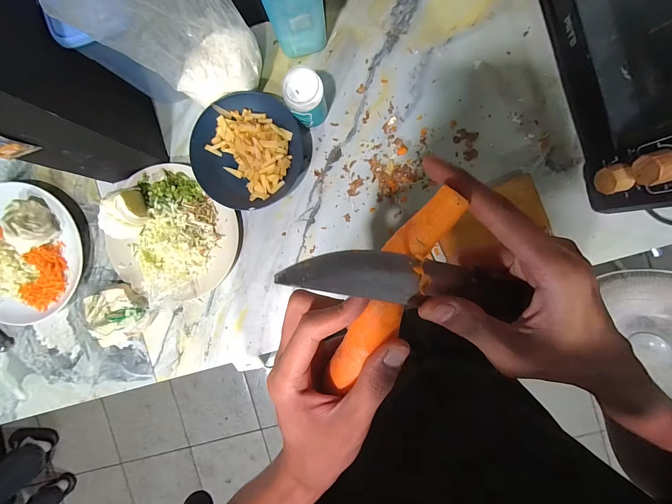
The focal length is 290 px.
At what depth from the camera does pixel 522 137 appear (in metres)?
0.505

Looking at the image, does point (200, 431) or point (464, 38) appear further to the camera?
point (200, 431)

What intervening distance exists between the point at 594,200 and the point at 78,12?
75.1 centimetres

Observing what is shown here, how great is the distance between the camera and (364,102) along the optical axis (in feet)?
1.714

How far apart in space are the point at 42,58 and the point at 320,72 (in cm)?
38.1

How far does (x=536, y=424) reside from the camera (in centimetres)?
29.8

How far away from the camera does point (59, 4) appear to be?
0.944ft

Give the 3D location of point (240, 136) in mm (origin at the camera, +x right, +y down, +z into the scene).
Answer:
(-166, -201, 498)

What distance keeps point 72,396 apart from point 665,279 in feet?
6.288

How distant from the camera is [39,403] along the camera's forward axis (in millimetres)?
592

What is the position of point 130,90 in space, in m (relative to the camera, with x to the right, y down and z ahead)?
(-0.338, -0.267, 0.473)

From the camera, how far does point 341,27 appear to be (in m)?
0.518

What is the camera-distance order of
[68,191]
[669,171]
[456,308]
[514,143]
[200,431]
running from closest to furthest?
[456,308] → [669,171] → [514,143] → [68,191] → [200,431]

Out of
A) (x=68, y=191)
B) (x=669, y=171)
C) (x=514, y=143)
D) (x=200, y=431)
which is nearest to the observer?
(x=669, y=171)

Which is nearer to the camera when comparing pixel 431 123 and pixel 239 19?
pixel 239 19

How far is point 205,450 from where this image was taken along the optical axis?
1579mm

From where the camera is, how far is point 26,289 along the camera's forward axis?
0.560 m

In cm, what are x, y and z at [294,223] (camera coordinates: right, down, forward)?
(-7.7, -5.3, 54.2)

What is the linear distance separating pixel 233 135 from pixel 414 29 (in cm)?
37.4

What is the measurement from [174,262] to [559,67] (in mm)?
744

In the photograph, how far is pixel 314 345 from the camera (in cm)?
16.8

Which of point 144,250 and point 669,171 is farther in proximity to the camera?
point 144,250

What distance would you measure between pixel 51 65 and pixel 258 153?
0.265m
